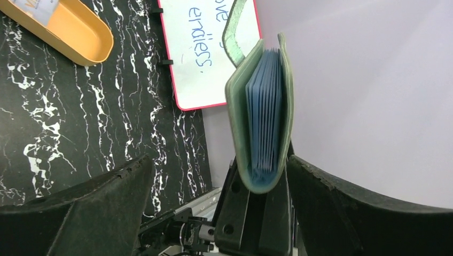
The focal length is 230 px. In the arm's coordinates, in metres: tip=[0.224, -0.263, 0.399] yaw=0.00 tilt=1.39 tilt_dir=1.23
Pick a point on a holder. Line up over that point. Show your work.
Holder: at (262, 112)
Going straight down, the gripper lands at: (218, 157)
Error right in the image ≈ -0.016 m (measured in the arm's xy plane; from this camera angle, the point appears right of the landing spot)
Error up in the image ≈ 0.019 m
Image right, in the arm's axes = (cos(yaw), sin(yaw)) = (cos(0.00), sin(0.00)) = (1.000, 0.000)
Image up, in the arm's axes = (-sin(yaw), cos(yaw)) = (0.000, 1.000)
Move = error right × image right + error up × image up = -0.016 × (1.000, 0.000) + 0.019 × (0.000, 1.000) = (-0.016, 0.019) m
Goal = tip + move = (0.224, -0.263) + (-0.016, 0.019) = (0.208, -0.244) m
Length of the move = √((-0.016)² + 0.019²) = 0.025 m
Already lined up (within 0.02 m)? 0.025 ≥ 0.02, so no
